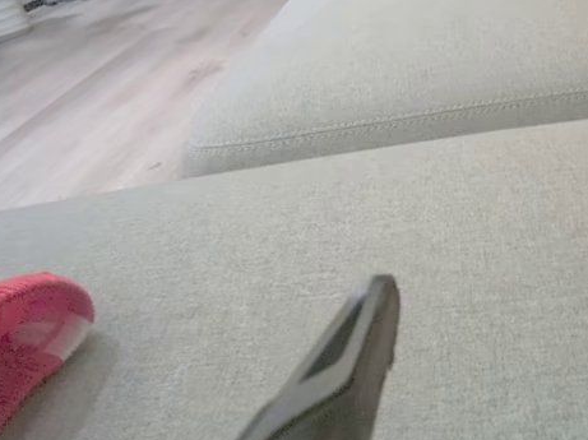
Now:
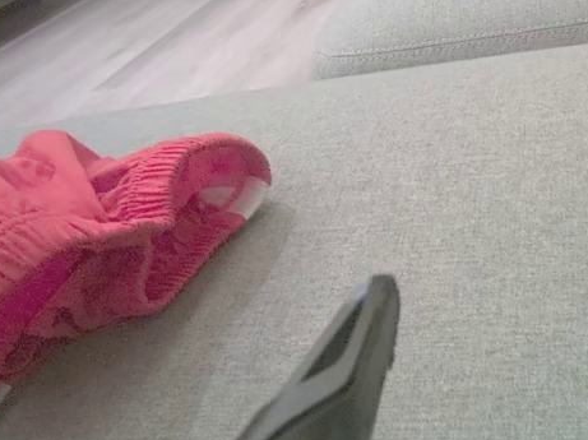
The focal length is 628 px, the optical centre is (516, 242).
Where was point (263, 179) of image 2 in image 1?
[84, 316]
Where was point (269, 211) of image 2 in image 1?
[91, 345]
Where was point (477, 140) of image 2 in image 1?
[317, 256]
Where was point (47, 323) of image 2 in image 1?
out of view
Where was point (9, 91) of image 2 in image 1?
out of view
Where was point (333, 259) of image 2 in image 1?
[150, 401]
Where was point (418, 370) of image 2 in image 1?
out of view
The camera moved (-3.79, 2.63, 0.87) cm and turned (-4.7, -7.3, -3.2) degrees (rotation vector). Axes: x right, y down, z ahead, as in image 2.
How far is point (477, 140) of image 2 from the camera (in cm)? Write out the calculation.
Same point in image 1: (317, 256)
Lens distortion: small
With the camera's turn undone = (317, 256) rotated by (4.7, 7.3, 3.2) degrees = (403, 196)
Shift in x = 403 - 477 = -74 px
Pixels from centre = 403 - 516 = -113 px
Depth = (focal length * move right - pixels from centre * move ahead) / shift = (628 * (-3.79) - (-113) * 0.87) / (-74) = (-2380.12 - (-98.31)) / (-74) = -2281.81 / (-74) = 30.8 cm
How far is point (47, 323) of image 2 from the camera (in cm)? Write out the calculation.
Same point in image 1: out of view, so can't triangulate
Depth ~ 20.9 cm
